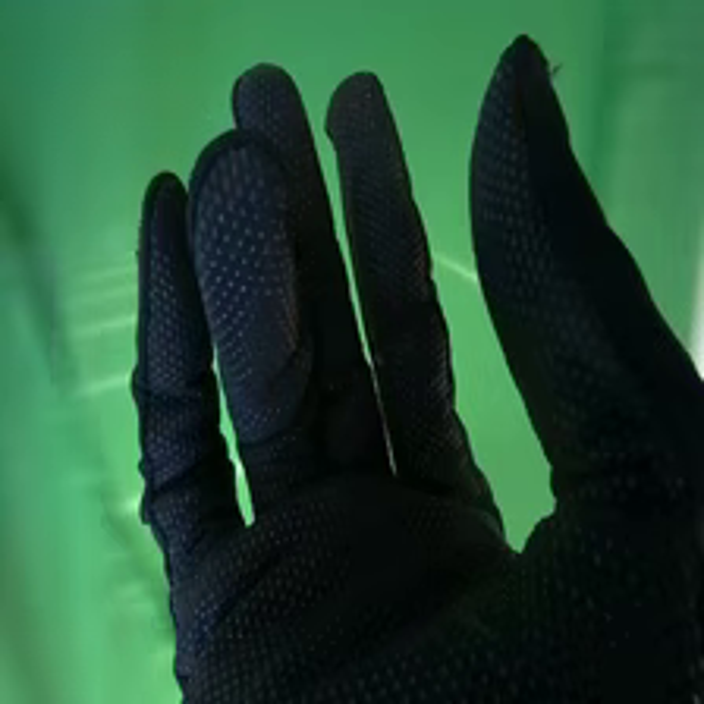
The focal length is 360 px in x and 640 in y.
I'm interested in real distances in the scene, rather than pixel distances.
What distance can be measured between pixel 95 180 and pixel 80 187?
29 mm

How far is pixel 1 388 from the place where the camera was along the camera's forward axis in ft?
2.357

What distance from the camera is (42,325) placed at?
719mm

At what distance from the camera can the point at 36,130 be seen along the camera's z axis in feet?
2.186

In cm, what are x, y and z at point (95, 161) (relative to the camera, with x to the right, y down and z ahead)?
(-51.7, -21.0, 70.0)

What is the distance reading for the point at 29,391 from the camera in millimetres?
733

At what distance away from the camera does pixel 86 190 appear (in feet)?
2.307

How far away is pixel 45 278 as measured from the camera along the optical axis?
70.7cm

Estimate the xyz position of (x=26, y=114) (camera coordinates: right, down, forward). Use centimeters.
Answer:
(-61.3, -24.6, 65.8)

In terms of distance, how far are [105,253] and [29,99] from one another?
18.8 cm

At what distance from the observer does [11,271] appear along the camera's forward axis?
69.1cm

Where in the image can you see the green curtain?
(95, 64)

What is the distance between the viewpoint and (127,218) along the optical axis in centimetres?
72.2

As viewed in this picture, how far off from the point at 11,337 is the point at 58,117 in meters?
0.269
